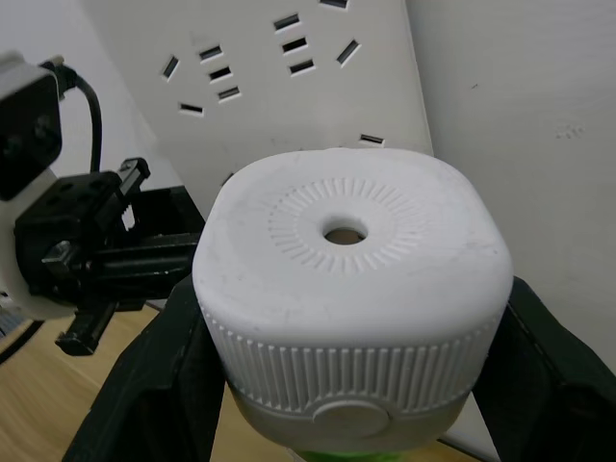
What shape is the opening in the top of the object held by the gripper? The opening is round.
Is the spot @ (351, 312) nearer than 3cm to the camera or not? No
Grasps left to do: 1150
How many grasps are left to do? There are 1150 grasps left to do.
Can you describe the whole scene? A black gripper holds a white plastic object with rounded corners and ribbed sides, with a bit of green showing beneath it. Behind it is a pale panel with small dark slots, next to a plain light-coloured surface. A wood-toned surface lies below, and black and white equipment with a cable is on the left.
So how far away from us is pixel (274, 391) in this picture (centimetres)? About 6.5cm
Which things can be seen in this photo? White ribbed plastic object, black gripper, slotted pale panel, black cable, wood-toned surface
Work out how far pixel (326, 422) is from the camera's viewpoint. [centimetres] About 6.7cm
